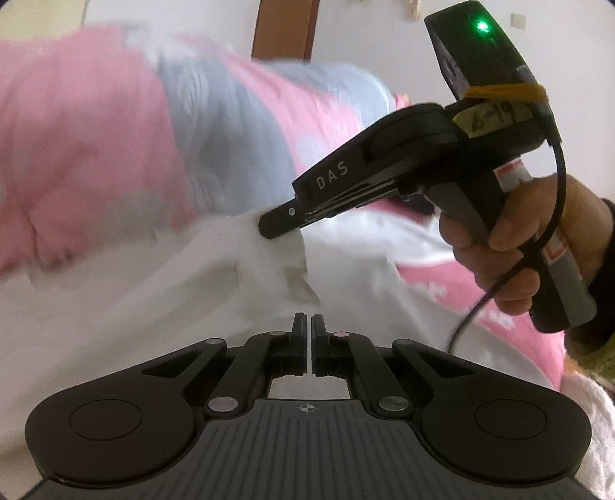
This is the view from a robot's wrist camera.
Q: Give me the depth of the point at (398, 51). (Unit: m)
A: 1.263 metres.
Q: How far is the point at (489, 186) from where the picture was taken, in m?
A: 0.108 metres.
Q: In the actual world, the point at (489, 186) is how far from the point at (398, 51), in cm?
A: 164.7 centimetres.
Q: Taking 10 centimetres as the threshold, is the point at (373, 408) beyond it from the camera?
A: No.
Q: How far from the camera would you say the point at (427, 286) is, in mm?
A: 250 millimetres.
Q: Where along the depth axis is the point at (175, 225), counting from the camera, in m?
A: 0.311 metres.
